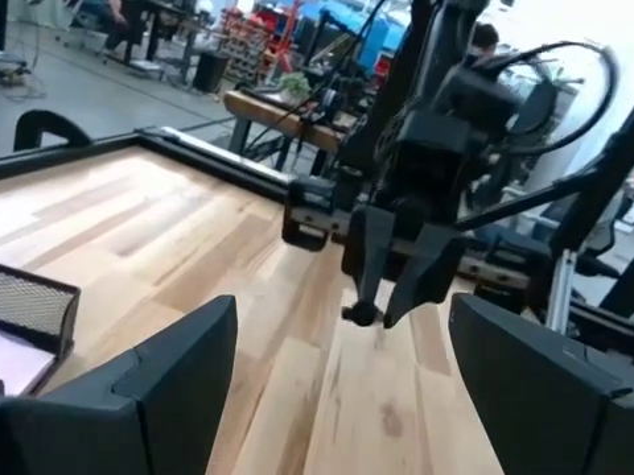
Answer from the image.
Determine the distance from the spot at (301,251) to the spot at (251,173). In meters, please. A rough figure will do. 0.26
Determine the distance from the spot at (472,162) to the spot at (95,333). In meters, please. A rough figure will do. 0.31
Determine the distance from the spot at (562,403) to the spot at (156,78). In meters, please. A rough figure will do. 6.05
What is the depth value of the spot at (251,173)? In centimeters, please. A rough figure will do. 80
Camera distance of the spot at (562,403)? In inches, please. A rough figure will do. 3
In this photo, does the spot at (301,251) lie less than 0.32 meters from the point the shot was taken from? no
